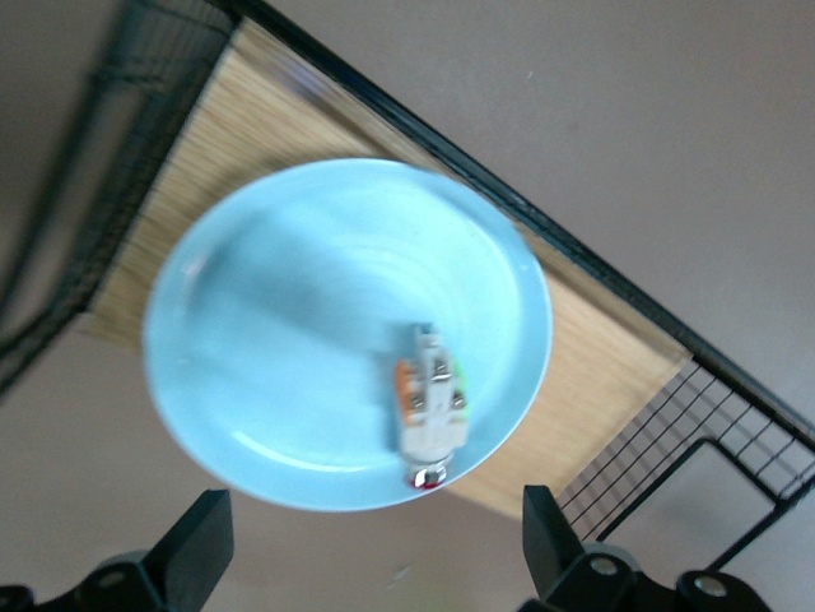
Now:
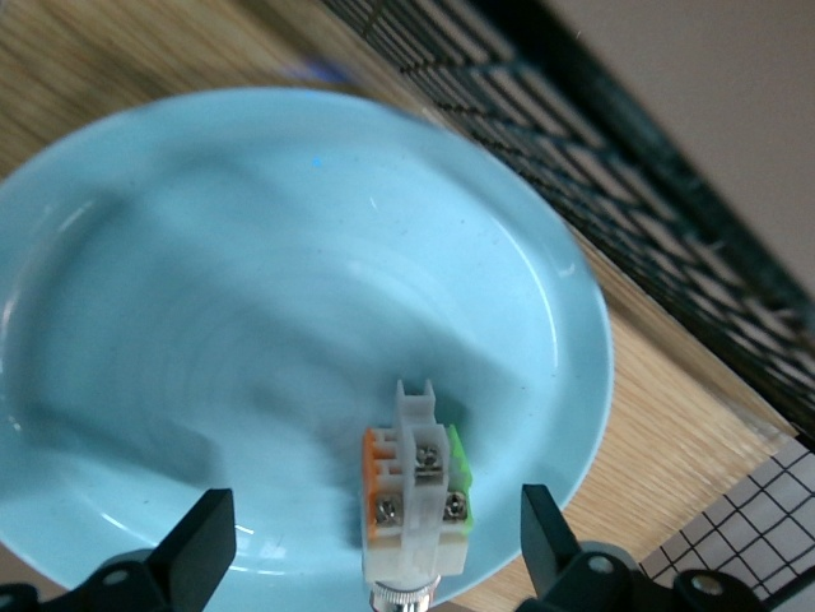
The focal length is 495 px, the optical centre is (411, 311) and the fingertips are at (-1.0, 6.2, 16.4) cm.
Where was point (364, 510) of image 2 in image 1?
[399, 410]
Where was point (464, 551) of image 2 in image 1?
[464, 430]
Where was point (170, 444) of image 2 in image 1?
[272, 375]
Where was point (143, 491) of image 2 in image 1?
[255, 411]
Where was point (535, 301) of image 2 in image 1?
[501, 271]
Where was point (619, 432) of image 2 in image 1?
[566, 360]
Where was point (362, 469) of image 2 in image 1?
[396, 386]
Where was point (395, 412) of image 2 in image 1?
[415, 347]
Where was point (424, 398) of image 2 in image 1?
[434, 335]
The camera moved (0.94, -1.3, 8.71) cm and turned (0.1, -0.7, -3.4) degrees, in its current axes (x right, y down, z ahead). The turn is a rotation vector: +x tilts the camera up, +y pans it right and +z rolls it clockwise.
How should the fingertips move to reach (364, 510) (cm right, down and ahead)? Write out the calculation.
Match in image 1: (399, 410)
Lens distortion: small
Corrected for the turn = (399, 410) rotated by (-0.1, 0.7, 3.4) degrees = (399, 410)
Disparity in y = 410 - 510 = -100 px
Pixels from centre = 410 - 311 = 99 px
Depth = (focal length · move down - pixels from centre · move ahead) / disparity = (495 · (-1.3) - 99 · 8.71) / (-100) = (-643.5 - 862.29) / (-100) = -1505.79 / (-100) = 15.1 cm
Right of the camera = (x - centre x) · depth / focal length = (364 - 411) · 15.1 / 495 = -1.4 cm
Down from the camera = (y - centre y) · depth / focal length = (510 - 311) · 15.1 / 495 = 6.1 cm
Offset = (right, down, depth) - fingertips = (-1.4, 6.1, 15.1) - (-1.0, 6.2, 16.4) = (-0.4, -0.1, -1.3) cm
Between the fingers? yes
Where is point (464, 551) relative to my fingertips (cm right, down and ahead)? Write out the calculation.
Match in image 1: (464, 430)
Lens distortion: small
Corrected for the turn = (464, 430) rotated by (-0.1, 0.7, 3.4) degrees = (463, 434)
Disparity in y = 434 - 551 = -117 px
Pixels from centre = 434 - 311 = 123 px
Depth = (focal length · move down - pixels from centre · move ahead) / disparity = (495 · (-1.3) - 123 · 8.71) / (-117) = (-643.5 - 1071.33) / (-117) = -1714.83 / (-117) = 14.7 cm
Right of the camera = (x - centre x) · depth / focal length = (464 - 411) · 14.7 / 495 = 1.6 cm
Down from the camera = (y - centre y) · depth / focal length = (551 - 311) · 14.7 / 495 = 7.1 cm
Offset = (right, down, depth) - fingertips = (1.6, 7.1, 14.7) - (-1.0, 6.2, 16.4) = (2.6, 0.9, -1.7) cm
Between the fingers? maybe
